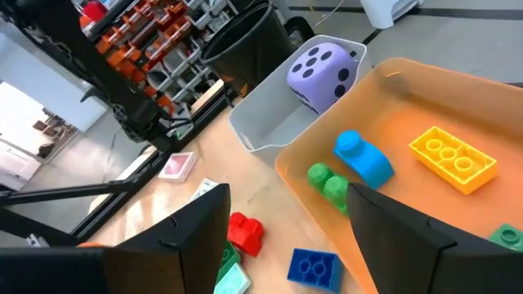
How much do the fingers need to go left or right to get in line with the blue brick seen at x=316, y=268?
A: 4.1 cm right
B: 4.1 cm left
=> A
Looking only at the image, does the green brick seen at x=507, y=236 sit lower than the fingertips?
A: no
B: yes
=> B
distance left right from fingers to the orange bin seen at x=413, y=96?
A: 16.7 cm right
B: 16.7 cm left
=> A
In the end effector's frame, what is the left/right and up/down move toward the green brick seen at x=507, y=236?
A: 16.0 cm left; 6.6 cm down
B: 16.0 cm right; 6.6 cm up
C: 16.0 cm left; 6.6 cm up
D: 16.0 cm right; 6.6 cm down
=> D
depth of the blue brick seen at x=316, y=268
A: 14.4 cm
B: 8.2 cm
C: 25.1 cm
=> C
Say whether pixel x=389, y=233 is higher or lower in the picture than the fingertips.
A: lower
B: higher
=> A
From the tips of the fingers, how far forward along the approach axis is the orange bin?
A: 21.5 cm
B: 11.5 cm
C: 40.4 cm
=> A
